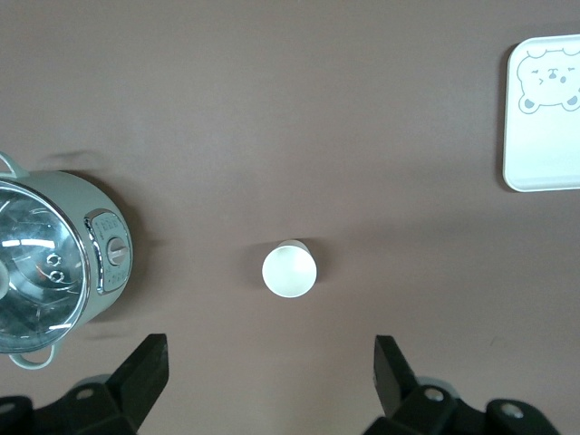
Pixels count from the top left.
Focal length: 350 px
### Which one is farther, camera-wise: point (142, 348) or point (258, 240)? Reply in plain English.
Comparing how far point (142, 348) and point (258, 240) are from the camera, the farther is point (258, 240).

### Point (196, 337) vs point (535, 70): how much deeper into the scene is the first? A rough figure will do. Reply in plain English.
The distance from the camera to point (196, 337) exceeds that to point (535, 70) by 10 centimeters.

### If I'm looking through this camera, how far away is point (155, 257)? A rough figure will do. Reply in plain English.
The z-distance from the camera to point (155, 257) is 59 centimeters.

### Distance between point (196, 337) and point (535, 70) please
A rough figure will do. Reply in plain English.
The Euclidean distance from point (196, 337) to point (535, 70) measures 68 centimeters.

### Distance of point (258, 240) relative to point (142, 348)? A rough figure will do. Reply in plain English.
The segment joining point (142, 348) and point (258, 240) has a length of 44 centimeters.

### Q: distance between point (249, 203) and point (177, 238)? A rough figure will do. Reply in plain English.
Point (177, 238) lies at a distance from point (249, 203) of about 14 centimeters.

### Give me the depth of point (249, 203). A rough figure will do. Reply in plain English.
Point (249, 203) appears at a camera distance of 57 centimeters.

